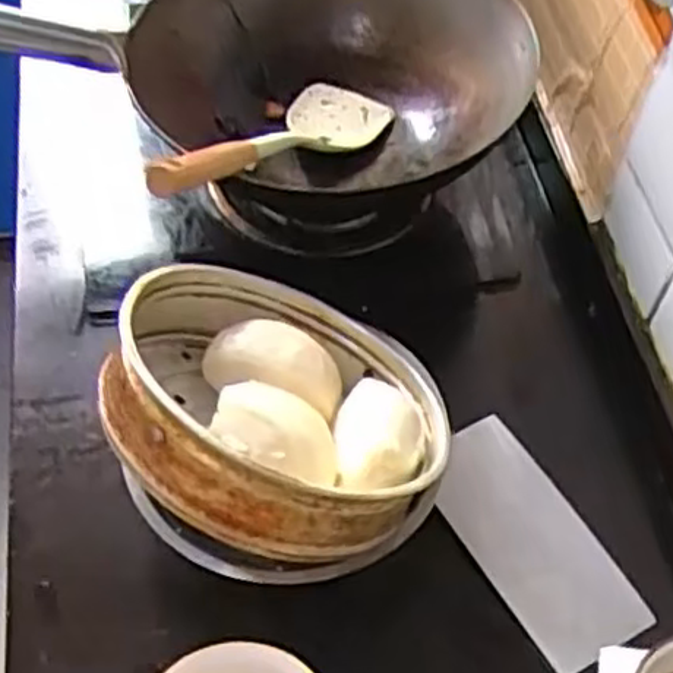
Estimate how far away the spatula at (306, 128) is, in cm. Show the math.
Endpoints: (144, 173), (394, 110)
Real size ≈ 21.1 cm
Size in pixels = √((394 − 144)² + (173 − 110)²) = 258 px
Focal length ≈ 960 px
Depth = focal length × real size / size in pixels = 960 × 21.1 / 258 = 78.5 cm
